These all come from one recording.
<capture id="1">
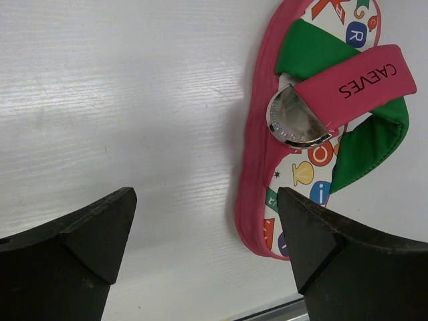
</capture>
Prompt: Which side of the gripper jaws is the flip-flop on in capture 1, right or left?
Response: right

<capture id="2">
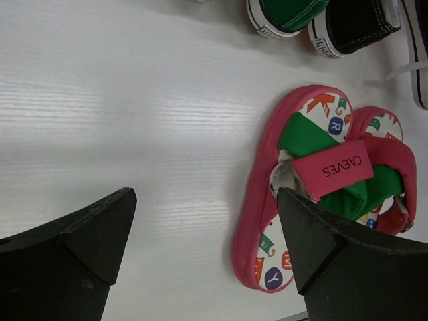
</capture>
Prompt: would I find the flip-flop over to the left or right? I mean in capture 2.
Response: right

